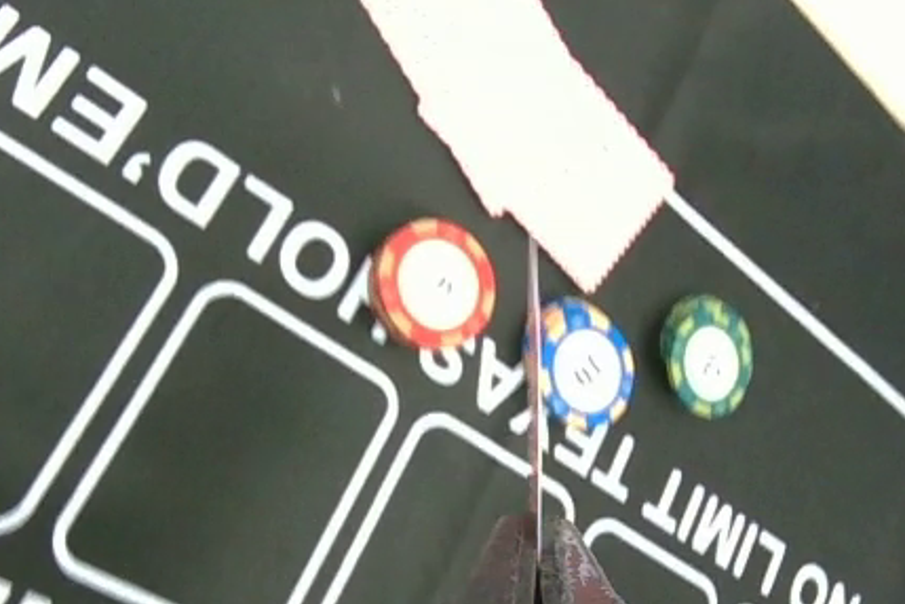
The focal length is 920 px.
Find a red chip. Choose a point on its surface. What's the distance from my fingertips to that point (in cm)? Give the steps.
Where the fingertips would meet: pixel (534, 589), depth ≈ 14.8 cm
Red chip: pixel (435, 281), depth ≈ 28.7 cm
Forward = object depth − fingertip depth = 28.7 − 14.8 = 13.9 cm
Right of the fingertips ≈ -3.3 cm
Down from the fingertips ≈ -7.1 cm
Straight-line distance = √(forward² + right² + down²) = √(13.9² + (-3.3)² + (-7.1)²) = 16.0 cm
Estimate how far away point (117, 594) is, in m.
0.254
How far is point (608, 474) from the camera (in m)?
0.344
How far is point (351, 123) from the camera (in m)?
0.294
